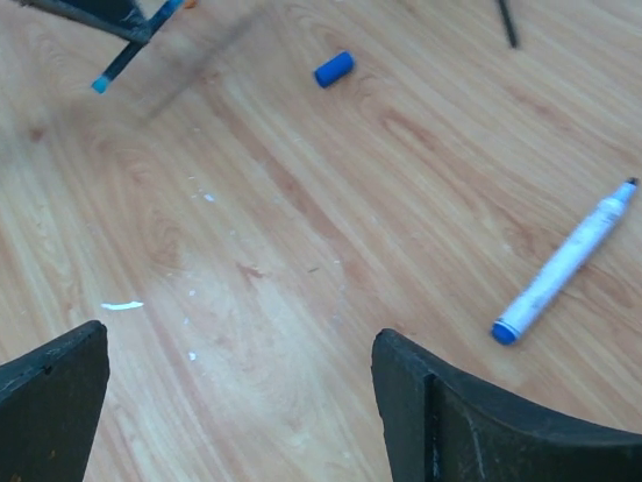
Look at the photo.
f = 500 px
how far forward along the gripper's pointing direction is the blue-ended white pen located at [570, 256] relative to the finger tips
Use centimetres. In the gripper's forward direction, the gap from the tips to the blue-ended white pen located at [570, 256] measures 12.0 centimetres.
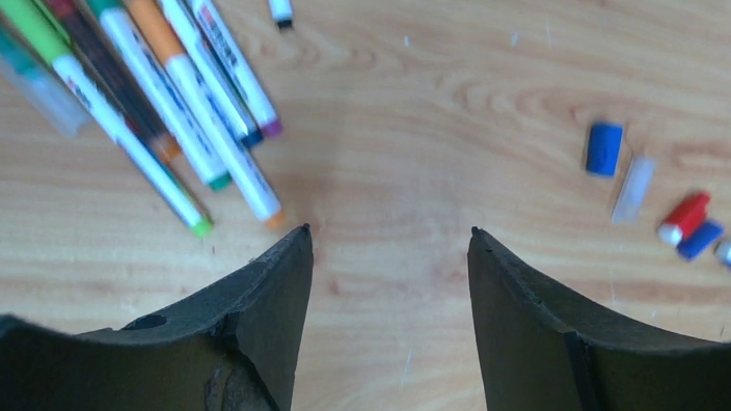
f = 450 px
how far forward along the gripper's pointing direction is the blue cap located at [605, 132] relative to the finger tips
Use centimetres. In the gripper's forward direction, the gap from the tips to the blue cap located at [605, 132] measures 11.2 centimetres.
